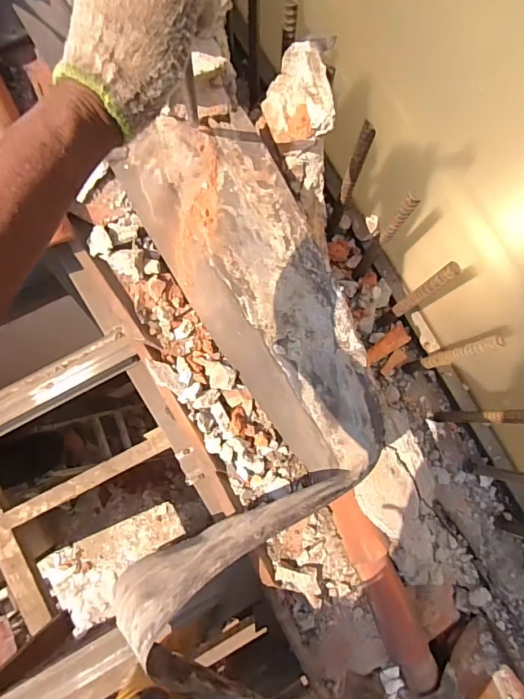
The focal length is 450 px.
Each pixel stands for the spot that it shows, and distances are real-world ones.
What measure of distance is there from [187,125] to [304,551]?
667mm

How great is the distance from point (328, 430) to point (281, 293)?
211 millimetres

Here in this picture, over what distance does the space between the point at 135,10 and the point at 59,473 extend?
93.14 inches

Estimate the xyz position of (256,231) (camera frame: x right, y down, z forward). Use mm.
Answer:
(-7, -158, 600)

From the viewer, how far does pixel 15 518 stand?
126.5 cm

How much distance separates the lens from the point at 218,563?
0.545 metres

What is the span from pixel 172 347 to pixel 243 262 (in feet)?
0.531

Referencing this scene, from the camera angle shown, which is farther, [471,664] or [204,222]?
[471,664]

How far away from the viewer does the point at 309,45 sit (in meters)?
0.563

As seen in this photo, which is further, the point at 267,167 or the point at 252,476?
the point at 252,476

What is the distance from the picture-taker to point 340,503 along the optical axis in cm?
73.9

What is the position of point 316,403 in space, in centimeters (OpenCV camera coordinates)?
(8.0, 7.9, 65.7)

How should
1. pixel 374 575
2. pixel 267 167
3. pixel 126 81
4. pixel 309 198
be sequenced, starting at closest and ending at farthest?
pixel 126 81
pixel 267 167
pixel 309 198
pixel 374 575

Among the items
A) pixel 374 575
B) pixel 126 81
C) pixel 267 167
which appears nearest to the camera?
pixel 126 81

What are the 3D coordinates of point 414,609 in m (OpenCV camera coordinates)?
(0.278, 0.474, 0.822)

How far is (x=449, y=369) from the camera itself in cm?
85.2

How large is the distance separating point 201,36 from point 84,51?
372 millimetres

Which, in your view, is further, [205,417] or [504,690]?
[504,690]

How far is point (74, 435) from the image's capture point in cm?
271.8

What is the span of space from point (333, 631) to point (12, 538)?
3.186 ft

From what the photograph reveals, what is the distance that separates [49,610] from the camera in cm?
129.9

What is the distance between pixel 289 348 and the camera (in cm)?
65.0

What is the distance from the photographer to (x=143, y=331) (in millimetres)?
638
